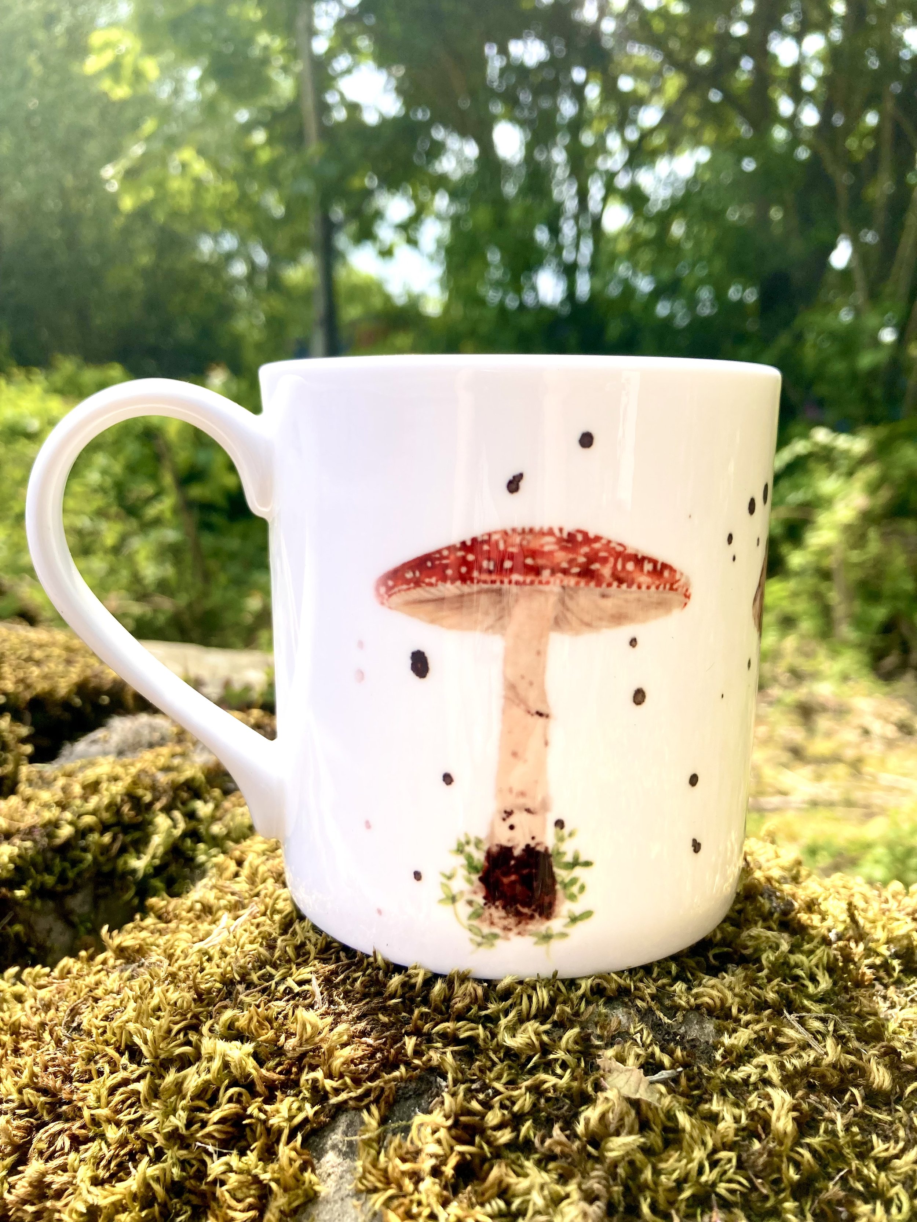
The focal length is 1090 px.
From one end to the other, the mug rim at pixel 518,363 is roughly 2.9 inches.
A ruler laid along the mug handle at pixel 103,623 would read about 3.0 inches.
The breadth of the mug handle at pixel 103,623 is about 1.5 inches.
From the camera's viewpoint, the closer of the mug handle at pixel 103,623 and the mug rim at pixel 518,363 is the mug rim.
